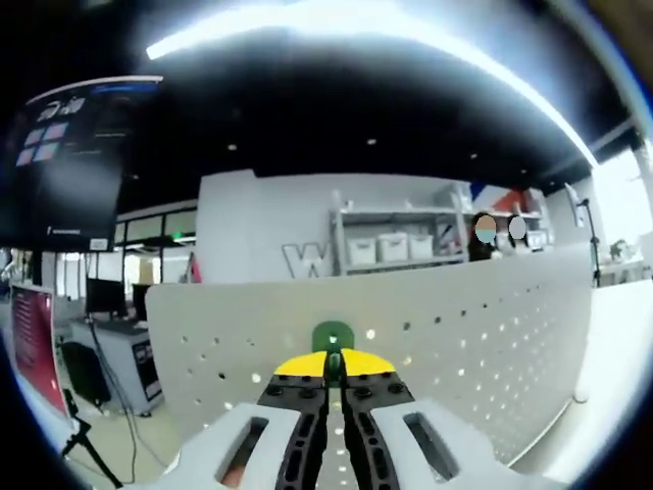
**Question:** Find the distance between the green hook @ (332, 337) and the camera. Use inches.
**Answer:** 4.6

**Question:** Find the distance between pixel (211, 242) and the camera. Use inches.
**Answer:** 93.9

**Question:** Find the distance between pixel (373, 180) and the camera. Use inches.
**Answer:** 112.1

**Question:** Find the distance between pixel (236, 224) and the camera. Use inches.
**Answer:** 97.8

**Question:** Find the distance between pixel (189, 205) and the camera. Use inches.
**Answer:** 113.3

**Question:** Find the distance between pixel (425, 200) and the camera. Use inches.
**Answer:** 113.1

